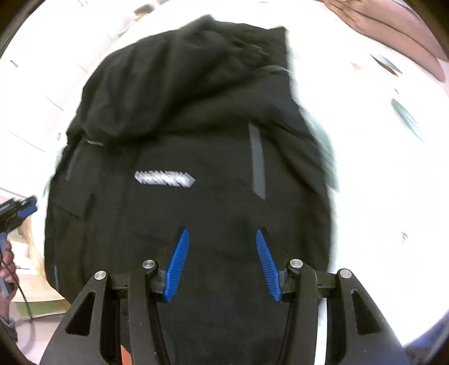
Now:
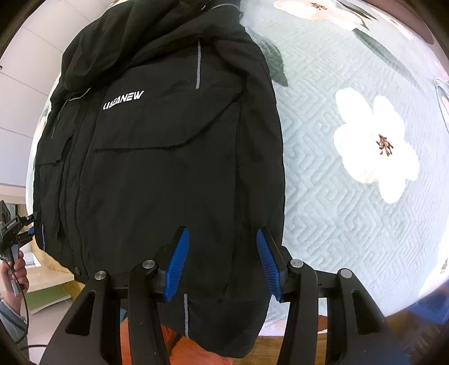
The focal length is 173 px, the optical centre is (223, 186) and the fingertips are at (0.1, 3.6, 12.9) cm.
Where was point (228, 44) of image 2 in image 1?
[292, 140]
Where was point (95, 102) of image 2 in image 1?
[124, 163]
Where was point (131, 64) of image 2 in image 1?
[172, 130]
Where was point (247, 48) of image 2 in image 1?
[312, 151]
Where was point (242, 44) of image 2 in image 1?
[307, 144]
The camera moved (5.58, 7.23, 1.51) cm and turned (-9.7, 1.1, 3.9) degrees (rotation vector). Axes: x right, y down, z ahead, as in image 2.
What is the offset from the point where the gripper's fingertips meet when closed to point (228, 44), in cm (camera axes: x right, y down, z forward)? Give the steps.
Same point in image 1: (292, 140)
Lens distortion: too large to triangulate
Depth by eye ~ 13.8 cm
Right of the camera ~ 0.6 cm
Down from the camera ~ -15.0 cm
From the fingertips = (right, down, depth) - fingertips = (0.6, -15.0, 13.8) - (0.1, 3.6, 12.9) = (0.5, -18.6, 0.9) cm
Is that point where the fingertips would close? no
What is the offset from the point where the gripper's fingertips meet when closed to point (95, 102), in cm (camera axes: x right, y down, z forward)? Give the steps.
Same point in image 1: (124, 163)
Lens distortion: too large to triangulate
Depth by eye ~ 18.9 cm
Right of the camera ~ -19.6 cm
Down from the camera ~ -12.8 cm
From the fingertips = (right, down, depth) - fingertips = (-19.6, -12.8, 18.9) - (0.1, 3.6, 12.9) = (-19.7, -16.4, 6.0) cm
Is that point where the fingertips would close? no
